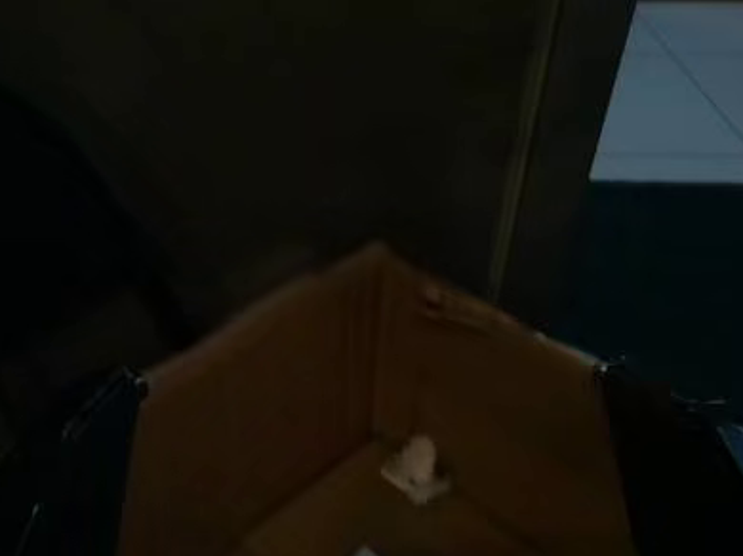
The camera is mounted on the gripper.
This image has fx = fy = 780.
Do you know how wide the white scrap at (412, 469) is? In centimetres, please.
I'd put it at 3.9 centimetres.

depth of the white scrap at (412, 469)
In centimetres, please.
The white scrap at (412, 469) sits about 52.9 centimetres away.

